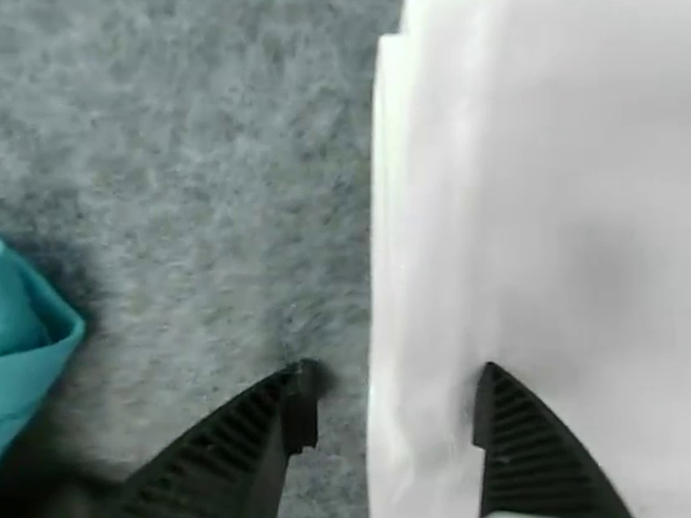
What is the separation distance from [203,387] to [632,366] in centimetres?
8.5

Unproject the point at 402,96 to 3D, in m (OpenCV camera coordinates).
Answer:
(0.009, -0.026, 0.091)

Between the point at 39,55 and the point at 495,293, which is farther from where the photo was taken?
the point at 495,293

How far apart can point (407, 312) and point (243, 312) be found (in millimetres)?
31

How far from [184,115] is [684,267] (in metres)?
0.092

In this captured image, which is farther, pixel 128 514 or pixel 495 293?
pixel 495 293

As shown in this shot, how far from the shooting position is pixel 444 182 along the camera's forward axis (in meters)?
0.098

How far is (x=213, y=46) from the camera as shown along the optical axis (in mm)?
86

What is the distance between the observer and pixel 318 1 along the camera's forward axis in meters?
0.083

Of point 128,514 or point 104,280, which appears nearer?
point 128,514

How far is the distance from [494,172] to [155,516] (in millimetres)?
75

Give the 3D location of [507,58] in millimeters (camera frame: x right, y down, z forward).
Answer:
(26, -32, 91)

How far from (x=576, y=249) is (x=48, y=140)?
92 mm

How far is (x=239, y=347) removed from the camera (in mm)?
108

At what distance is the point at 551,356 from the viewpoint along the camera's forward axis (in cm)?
11.3

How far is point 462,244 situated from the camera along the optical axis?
103 millimetres

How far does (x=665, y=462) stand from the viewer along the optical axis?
12.0cm

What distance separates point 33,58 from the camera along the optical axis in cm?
8.7

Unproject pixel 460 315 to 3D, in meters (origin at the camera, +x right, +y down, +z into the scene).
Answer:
(0.022, 0.011, 0.109)

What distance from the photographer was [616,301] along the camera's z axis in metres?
0.108

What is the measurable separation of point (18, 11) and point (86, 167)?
24mm
